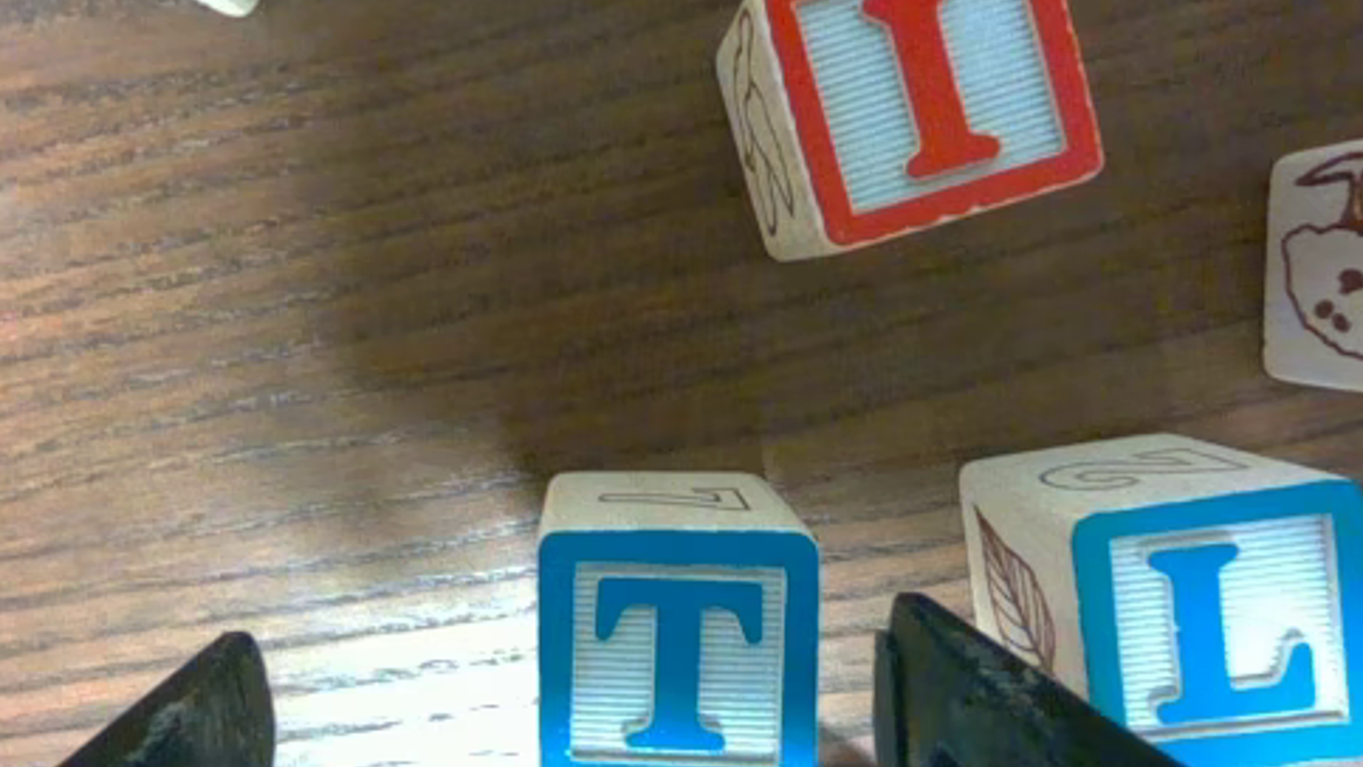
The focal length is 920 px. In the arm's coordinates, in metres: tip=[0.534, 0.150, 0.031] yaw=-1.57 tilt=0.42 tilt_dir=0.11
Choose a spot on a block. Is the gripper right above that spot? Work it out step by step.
Block: pixel (681, 562)
Where the gripper would land: (549, 688)
Offset right in the image ≈ 0.013 m
Offset up in the image ≈ 0.014 m
Image right, in the arm's axes = (cos(yaw), sin(yaw)) = (cos(-1.57), sin(-1.57)) = (0.001, -1.000)
Image up, in the arm's axes = (-sin(yaw), cos(yaw)) = (1.000, 0.001)
Move = offset right × image right + offset up × image up = 0.013 × (0.001, -1.000) + 0.014 × (1.000, 0.001) = (0.014, -0.013) m
Target = tip + move = (0.534, 0.150) + (0.014, -0.013) = (0.548, 0.137) m
Length of the move = √(0.014² + (-0.013)²) = 0.019 m
Lined up (within 0.02 m)? 0.019 < 0.02, so yes
